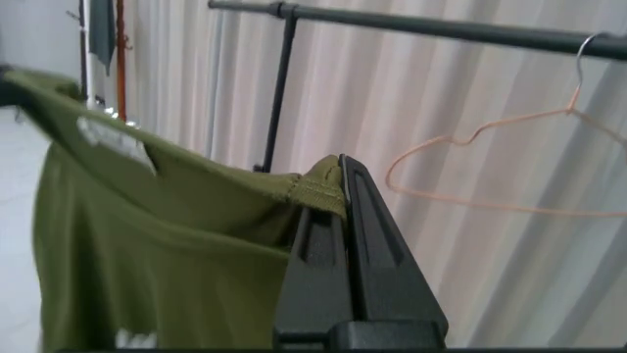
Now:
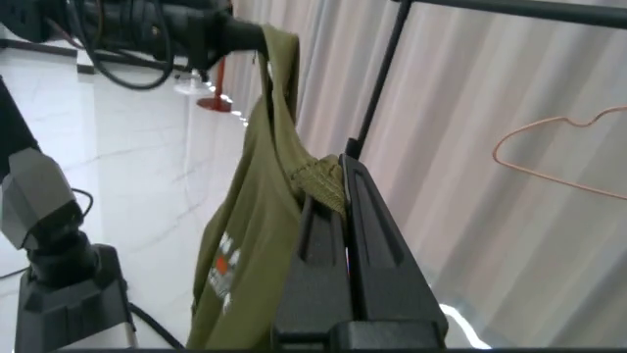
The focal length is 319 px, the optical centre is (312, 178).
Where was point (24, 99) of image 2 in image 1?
out of view
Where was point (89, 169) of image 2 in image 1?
out of view
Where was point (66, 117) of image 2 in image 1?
out of view
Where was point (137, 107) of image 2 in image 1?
[17, 146]
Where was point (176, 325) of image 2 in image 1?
out of view
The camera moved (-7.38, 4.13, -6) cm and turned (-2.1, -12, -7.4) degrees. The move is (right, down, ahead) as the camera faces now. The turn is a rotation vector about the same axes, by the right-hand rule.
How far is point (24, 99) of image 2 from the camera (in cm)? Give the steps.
In image 1: out of view, so can't triangulate
Depth by eye ≈ 254.5 cm
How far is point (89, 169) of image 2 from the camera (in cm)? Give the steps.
In image 1: out of view, so can't triangulate
Depth by eye ≈ 184.3 cm
